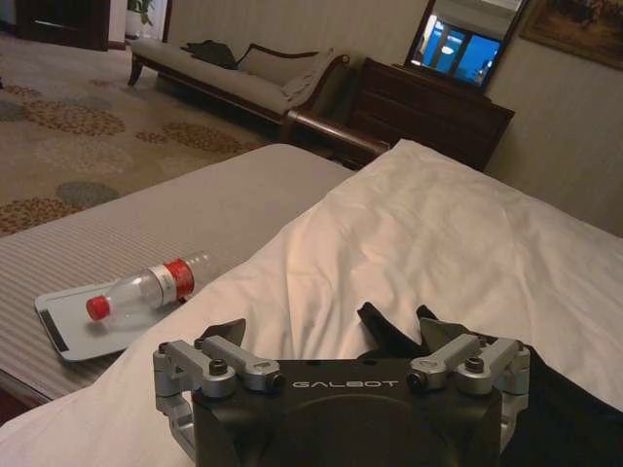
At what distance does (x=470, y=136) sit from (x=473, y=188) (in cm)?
169.8

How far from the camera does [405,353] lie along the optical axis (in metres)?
0.413

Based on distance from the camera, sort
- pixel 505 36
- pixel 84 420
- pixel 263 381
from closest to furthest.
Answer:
pixel 263 381, pixel 84 420, pixel 505 36

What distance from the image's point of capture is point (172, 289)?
0.594 metres

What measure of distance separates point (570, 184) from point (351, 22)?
216.3cm

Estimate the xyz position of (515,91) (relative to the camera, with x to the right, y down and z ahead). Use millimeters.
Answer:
(1549, -1114, 2911)

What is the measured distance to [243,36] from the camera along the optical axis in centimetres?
337.5

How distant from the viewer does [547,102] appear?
2.874 m

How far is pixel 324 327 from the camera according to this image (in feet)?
1.451

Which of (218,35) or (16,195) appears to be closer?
(16,195)

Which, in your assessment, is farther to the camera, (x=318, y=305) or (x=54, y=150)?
(x=54, y=150)

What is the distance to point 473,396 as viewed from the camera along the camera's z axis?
12.6cm

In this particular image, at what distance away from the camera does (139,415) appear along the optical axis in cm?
26.9

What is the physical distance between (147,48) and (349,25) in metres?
1.630

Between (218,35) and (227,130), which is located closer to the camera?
(227,130)

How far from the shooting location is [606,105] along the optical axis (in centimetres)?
276.6

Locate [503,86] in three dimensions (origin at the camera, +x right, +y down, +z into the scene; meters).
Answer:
(1.466, -1.163, 2.923)

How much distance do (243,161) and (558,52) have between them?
106.18 inches

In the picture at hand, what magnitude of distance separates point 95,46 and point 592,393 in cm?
459.1

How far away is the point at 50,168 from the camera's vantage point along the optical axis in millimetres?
1716

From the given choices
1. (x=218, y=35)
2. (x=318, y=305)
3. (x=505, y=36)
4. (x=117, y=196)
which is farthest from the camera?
(x=218, y=35)

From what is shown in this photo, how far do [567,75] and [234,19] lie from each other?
106.22 inches

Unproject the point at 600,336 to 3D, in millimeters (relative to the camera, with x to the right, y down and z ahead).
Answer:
(466, 159, 618)
